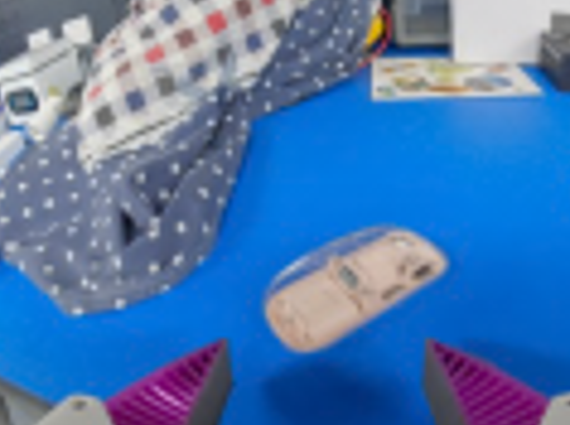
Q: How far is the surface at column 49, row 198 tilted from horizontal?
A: 41 deg.
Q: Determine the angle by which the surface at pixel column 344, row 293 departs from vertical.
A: 82 deg.
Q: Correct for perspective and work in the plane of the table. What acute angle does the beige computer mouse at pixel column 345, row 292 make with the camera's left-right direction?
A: 28 deg.
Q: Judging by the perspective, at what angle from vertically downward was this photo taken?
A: 54 deg.
